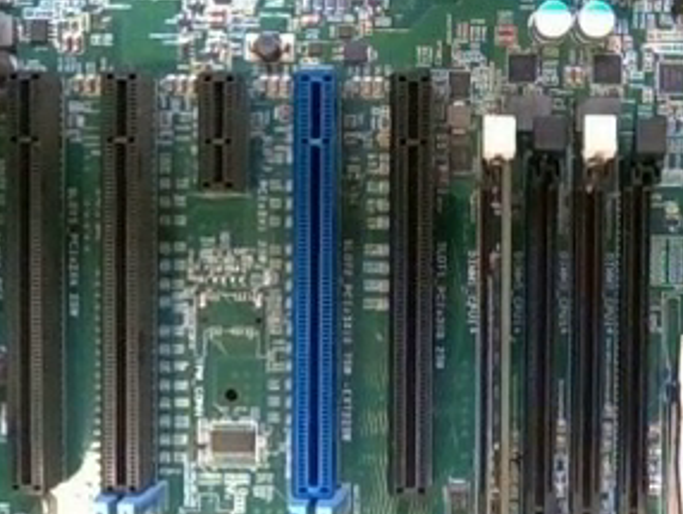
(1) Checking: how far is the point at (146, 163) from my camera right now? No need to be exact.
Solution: 0.21 metres
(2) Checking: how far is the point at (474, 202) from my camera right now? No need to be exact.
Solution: 0.20 metres
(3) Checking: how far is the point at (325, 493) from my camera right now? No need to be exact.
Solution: 0.20 metres
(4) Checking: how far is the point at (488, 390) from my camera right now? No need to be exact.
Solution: 0.20 metres
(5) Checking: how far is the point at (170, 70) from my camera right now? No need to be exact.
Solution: 0.21 metres
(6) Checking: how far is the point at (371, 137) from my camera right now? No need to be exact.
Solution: 0.21 metres
